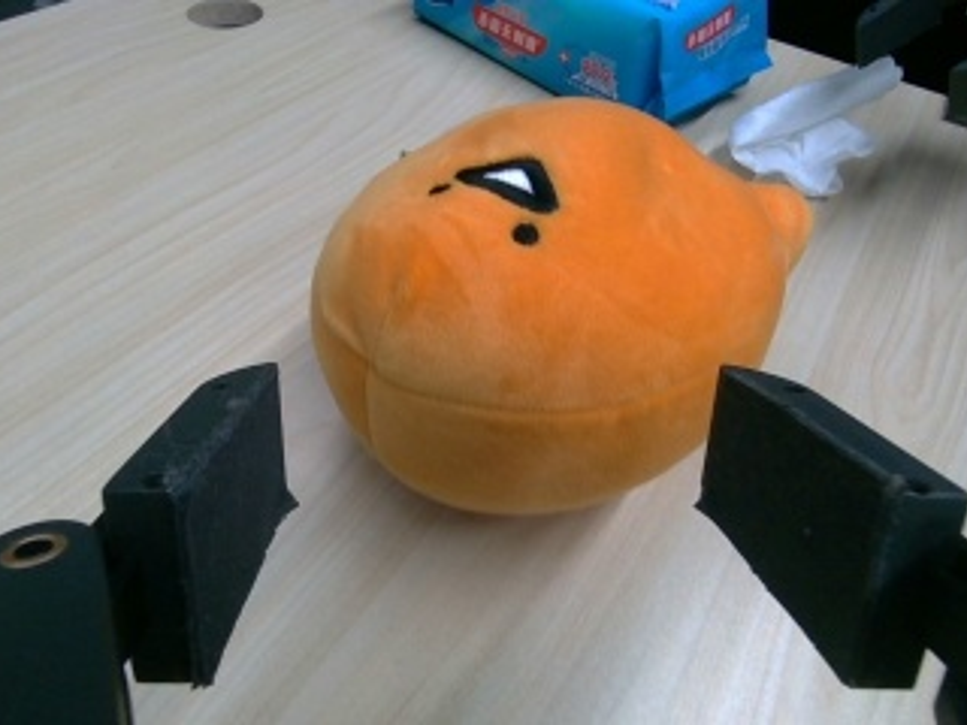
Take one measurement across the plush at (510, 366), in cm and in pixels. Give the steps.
True size ≈ 11.7 cm
Edges: (442, 504), (638, 112)
Size in pixels = √((638 - 442)² + (504 - 112)²) = 438 px
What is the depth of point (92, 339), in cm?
24.7
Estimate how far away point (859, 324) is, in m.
0.28
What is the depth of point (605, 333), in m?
0.14
